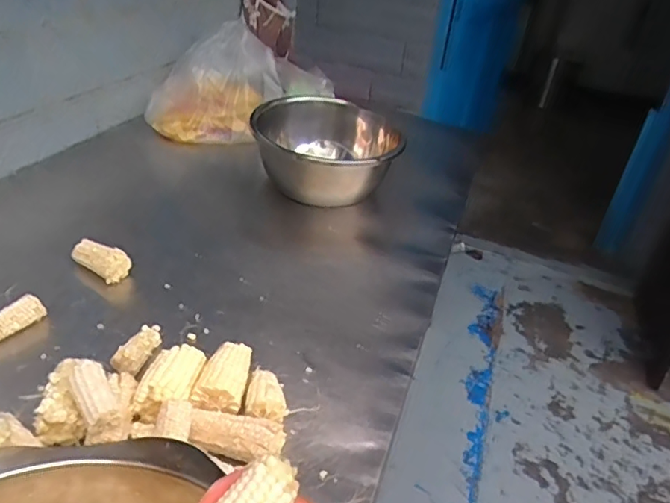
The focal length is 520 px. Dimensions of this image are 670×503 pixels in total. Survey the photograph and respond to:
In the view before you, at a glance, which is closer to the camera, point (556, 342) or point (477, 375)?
point (477, 375)

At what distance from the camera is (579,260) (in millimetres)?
2090

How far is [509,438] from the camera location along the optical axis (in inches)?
54.82

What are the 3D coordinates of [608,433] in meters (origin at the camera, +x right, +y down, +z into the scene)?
(0.756, 0.502, 1.449)

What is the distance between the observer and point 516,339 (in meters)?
1.73

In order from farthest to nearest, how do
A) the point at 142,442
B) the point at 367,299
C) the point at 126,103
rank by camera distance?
the point at 126,103 → the point at 367,299 → the point at 142,442

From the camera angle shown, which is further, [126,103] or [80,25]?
[126,103]

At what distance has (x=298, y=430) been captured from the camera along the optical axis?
583 mm

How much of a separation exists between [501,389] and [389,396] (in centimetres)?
102.9

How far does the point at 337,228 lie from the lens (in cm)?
96.4

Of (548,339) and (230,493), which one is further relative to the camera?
(548,339)

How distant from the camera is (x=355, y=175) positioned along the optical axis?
3.162 ft

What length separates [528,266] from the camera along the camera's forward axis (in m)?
2.08

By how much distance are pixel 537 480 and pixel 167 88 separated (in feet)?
4.22

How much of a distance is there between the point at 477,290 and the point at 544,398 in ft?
1.55

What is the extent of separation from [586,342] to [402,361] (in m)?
1.34

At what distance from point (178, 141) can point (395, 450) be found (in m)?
0.90

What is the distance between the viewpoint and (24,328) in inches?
26.01

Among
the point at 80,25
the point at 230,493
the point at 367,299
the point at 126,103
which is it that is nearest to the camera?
the point at 230,493

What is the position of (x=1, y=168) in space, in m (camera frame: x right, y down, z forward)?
(-0.597, -0.149, 0.938)

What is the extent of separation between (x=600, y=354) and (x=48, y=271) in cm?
164.8

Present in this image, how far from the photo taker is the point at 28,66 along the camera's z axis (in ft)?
3.08

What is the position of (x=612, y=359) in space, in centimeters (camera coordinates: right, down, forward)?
(90.9, 35.3, 171.4)
